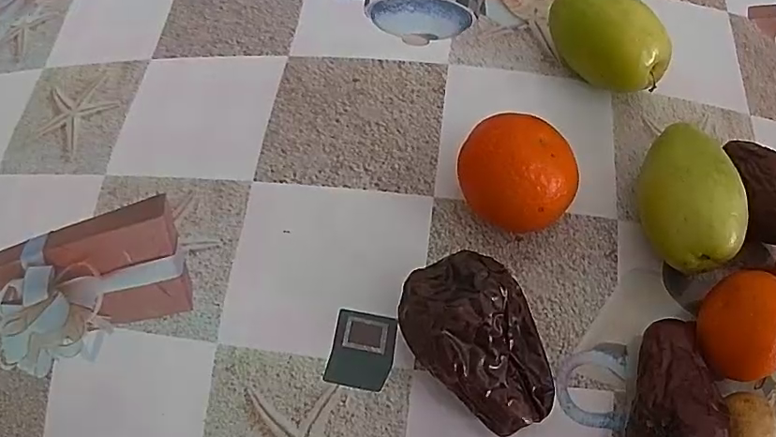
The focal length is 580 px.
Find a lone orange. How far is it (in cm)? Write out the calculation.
Location: (519, 173)
Endpoints: (472, 129), (560, 217)
Apparent span = sqrt((560 - 472)**2 + (217 - 129)**2) = 124 px
Actual span ~ 3.8 cm
Depth = focal length * actual span / apparent span = 580 * 3.8 / 124 = 17.8 cm
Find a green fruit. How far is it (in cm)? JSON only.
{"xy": [692, 199], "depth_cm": 15.6}
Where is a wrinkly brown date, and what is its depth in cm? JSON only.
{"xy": [476, 344], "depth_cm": 15.2}
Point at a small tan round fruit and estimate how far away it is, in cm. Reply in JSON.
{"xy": [750, 432], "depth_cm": 14.7}
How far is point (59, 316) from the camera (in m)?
0.190
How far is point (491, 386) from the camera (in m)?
0.153
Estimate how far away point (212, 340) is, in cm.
18.4
